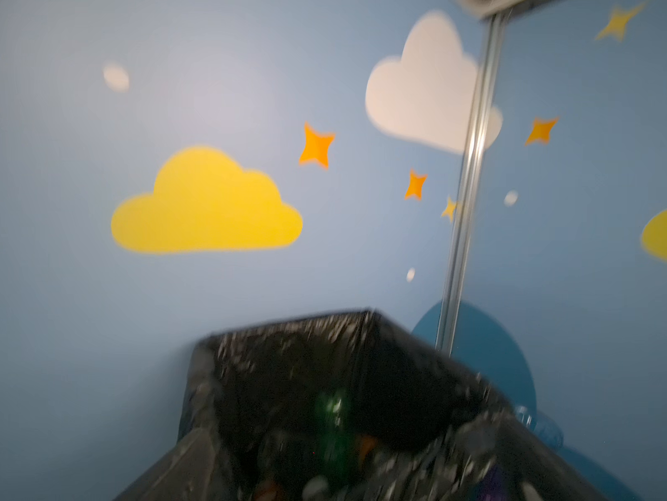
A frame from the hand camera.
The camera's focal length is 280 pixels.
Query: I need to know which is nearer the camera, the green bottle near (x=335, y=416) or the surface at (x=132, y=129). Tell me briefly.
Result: Looks like the surface at (x=132, y=129).
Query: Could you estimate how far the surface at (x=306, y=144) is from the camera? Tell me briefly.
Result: 44.6 cm or so.
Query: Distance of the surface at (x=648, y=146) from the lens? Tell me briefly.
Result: Somewhere near 44.2 cm.
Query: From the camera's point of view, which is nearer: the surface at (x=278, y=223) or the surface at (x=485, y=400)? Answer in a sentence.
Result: I'd say the surface at (x=485, y=400).
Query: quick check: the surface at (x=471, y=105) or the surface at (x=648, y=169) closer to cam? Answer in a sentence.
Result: The surface at (x=648, y=169) is closer to the camera.
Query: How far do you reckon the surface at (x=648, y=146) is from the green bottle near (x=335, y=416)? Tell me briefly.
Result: About 67.0 cm, straight-line.
